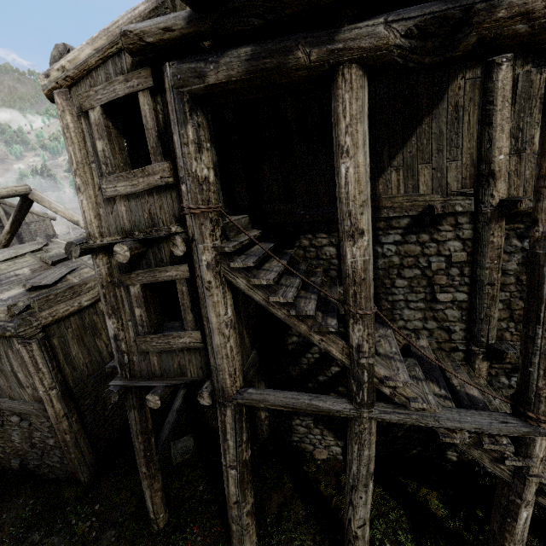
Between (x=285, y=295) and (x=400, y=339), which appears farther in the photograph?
(x=400, y=339)

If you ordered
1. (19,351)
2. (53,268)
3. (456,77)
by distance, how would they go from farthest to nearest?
1. (53,268)
2. (19,351)
3. (456,77)

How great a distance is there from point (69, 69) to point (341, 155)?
4226 millimetres

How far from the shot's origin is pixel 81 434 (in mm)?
7918

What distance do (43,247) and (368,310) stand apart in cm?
1059

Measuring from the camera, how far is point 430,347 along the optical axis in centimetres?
606

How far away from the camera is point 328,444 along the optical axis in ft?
24.3

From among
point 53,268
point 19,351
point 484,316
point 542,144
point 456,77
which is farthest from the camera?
point 53,268

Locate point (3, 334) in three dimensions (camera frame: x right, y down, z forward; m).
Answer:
(-6.91, 1.59, 7.01)

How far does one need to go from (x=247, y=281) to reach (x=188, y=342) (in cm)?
174

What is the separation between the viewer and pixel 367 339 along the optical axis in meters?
3.97

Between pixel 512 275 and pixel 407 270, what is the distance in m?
1.90

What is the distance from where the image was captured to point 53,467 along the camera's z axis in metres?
8.30

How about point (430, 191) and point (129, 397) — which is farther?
point (129, 397)

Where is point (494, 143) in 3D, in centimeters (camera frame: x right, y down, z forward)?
(382, -223, 471)

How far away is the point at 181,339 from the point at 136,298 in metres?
1.09

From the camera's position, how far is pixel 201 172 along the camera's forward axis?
3.92 m

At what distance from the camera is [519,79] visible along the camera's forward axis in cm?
445

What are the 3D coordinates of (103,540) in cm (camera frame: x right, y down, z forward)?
(-413, 652, 665)

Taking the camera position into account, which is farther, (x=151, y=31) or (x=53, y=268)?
(x=53, y=268)

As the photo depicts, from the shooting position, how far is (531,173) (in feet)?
15.8

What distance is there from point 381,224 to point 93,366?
947 cm

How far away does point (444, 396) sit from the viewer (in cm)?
467
